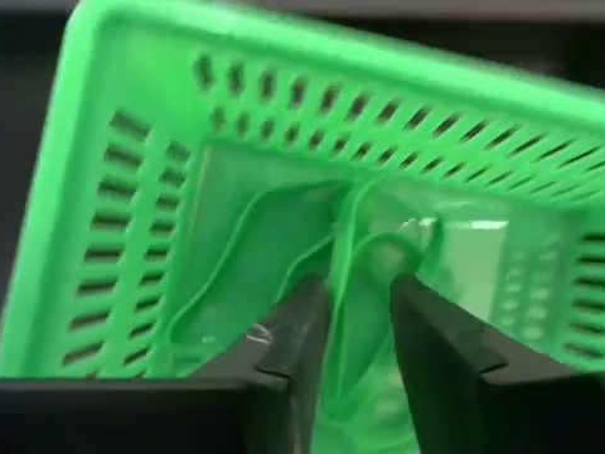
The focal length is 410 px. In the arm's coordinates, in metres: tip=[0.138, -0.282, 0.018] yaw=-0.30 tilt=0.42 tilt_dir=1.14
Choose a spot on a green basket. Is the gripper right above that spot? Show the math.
Green basket: at (340, 216)
Going straight down, the gripper lands at: (356, 289)
Gap right in the picture ≈ -0.005 m
Gap up in the picture ≈ 0.024 m
Picture right, in the arm's axes = (cos(yaw), sin(yaw)) = (cos(-0.30), sin(-0.30)) = (0.955, -0.296)
Picture up, in the arm's axes = (-sin(yaw), cos(yaw)) = (0.296, 0.955)
Move = gap right * picture right + gap up * picture up = -0.005 * (0.955, -0.296) + 0.024 * (0.296, 0.955) = (0.002, 0.024) m
New position = tip + move = (0.138, -0.282) + (0.002, 0.024) = (0.140, -0.258) m
Distance to move = sqrt(0.002^2 + 0.024^2) = 0.024 m
Lined up (within 0.02 m)? 0.024 >= 0.02, so no
